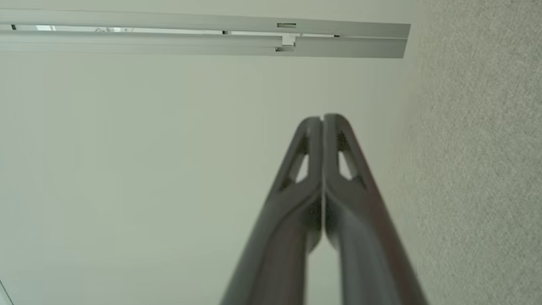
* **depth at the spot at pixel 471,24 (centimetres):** 25.7
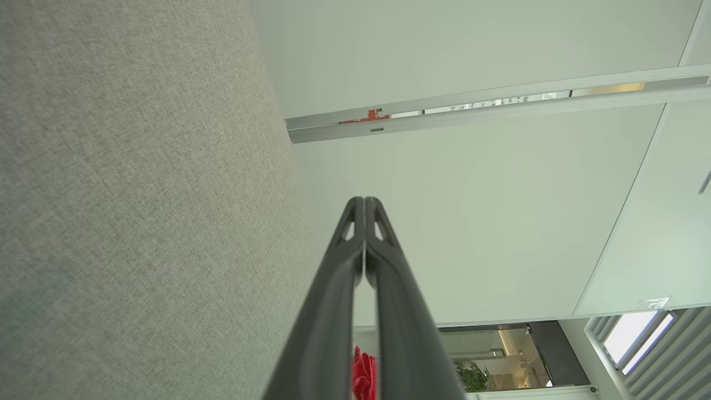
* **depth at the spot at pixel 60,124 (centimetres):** 11.8
